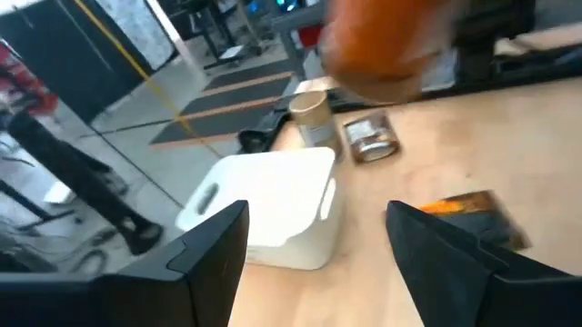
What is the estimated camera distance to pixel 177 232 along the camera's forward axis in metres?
1.869

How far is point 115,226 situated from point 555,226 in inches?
82.14

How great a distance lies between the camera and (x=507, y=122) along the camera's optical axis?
40.9cm

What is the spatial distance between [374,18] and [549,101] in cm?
46.7

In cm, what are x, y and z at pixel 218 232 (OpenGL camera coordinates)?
(-1.9, -1.7, -7.6)

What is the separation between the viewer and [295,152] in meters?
0.400

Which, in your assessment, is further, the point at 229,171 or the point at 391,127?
the point at 391,127

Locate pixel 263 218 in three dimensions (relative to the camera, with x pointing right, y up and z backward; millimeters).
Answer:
(-44, -77, -437)

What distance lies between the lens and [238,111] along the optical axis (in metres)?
2.942

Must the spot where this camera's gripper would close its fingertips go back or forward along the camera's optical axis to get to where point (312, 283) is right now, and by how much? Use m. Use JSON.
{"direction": "forward", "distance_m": 0.228}

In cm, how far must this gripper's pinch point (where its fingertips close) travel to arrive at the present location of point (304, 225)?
19.8

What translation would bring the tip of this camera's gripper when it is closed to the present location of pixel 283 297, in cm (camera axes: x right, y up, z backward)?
(-2.2, -13.2, -22.8)

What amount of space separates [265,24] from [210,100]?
63.91 inches

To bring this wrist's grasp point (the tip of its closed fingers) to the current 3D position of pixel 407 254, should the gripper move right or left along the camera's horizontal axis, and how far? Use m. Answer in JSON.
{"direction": "right", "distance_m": 0.026}

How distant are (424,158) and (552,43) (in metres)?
0.335

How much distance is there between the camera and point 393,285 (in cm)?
30.2

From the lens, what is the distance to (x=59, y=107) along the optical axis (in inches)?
162.46

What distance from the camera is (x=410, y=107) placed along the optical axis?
1.695ft

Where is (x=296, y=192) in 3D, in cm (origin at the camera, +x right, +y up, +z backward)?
(0.4, -3.9, -44.3)

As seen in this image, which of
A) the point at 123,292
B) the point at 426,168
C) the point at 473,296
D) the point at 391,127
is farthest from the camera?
the point at 391,127

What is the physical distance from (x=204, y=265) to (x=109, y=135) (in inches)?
183.93

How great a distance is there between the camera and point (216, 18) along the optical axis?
403.4 centimetres

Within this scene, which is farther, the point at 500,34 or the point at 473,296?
the point at 500,34

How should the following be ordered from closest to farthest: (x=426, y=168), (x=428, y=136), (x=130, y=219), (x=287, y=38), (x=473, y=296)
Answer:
(x=473, y=296), (x=426, y=168), (x=428, y=136), (x=130, y=219), (x=287, y=38)

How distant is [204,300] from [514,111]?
19.75 inches

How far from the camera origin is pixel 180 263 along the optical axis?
62mm

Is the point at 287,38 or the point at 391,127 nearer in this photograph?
the point at 391,127
